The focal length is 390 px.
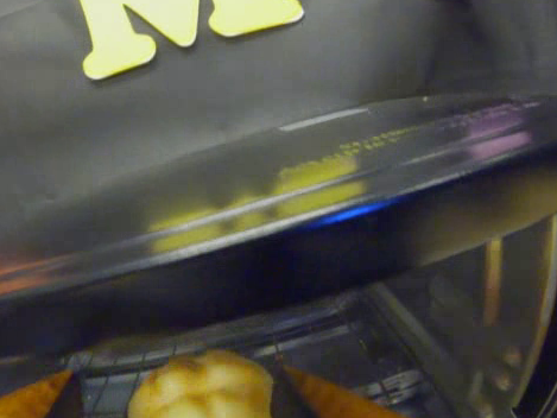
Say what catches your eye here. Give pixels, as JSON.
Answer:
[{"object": "bun", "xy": [202, 411]}]

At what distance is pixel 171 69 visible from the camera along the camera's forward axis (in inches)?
20.40

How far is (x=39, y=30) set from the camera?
18.24 inches

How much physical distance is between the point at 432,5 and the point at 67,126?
2.194 feet

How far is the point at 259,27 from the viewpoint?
0.528m

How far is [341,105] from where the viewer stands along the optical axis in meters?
0.553

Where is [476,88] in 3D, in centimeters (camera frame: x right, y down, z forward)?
(36.6, -23.6, 57.2)

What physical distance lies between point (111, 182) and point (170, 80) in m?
0.198

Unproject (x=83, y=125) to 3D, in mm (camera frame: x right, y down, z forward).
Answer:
(-284, -149, 503)

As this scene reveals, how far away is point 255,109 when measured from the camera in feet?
1.781

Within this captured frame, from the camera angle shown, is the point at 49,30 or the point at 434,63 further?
the point at 434,63

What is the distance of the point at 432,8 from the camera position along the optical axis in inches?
21.39

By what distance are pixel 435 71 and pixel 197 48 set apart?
0.387 m

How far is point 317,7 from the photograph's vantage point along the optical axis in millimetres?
531

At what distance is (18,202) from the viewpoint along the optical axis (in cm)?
49.5

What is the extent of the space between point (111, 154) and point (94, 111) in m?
0.083
